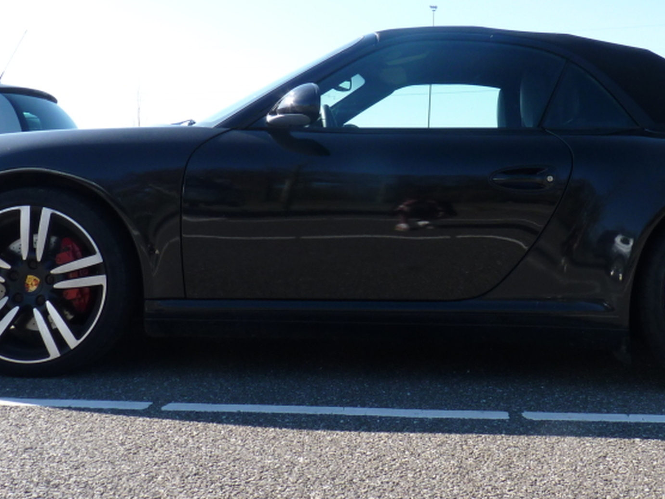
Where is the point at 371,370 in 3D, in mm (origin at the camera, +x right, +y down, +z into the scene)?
(161, 488, 3811)

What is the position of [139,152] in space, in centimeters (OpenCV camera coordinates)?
(-74, -38, 367)

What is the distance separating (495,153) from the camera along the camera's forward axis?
350 centimetres

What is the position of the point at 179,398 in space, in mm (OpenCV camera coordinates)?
(-530, 517, 3355)

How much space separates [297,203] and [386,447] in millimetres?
1133

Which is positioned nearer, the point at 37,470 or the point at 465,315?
the point at 37,470

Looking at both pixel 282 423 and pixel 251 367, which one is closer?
pixel 282 423

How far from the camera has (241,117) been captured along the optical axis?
3.70 m

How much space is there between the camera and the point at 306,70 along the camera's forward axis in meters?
3.78

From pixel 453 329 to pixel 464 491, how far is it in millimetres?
1185

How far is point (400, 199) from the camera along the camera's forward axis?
11.4 feet

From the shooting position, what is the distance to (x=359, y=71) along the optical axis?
3.75 meters

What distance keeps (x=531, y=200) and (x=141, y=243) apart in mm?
1491

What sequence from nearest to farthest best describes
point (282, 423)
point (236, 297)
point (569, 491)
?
1. point (569, 491)
2. point (282, 423)
3. point (236, 297)

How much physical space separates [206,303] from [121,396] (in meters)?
0.45

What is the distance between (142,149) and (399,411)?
1448 millimetres

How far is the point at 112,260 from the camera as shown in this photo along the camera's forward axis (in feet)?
12.0

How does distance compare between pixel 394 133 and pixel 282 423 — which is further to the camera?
pixel 394 133

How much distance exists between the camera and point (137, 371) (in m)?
3.81

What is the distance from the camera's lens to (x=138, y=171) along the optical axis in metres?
3.64

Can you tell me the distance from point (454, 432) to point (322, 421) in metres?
0.44

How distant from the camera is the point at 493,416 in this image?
3061mm

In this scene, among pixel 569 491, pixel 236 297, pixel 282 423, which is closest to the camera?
pixel 569 491
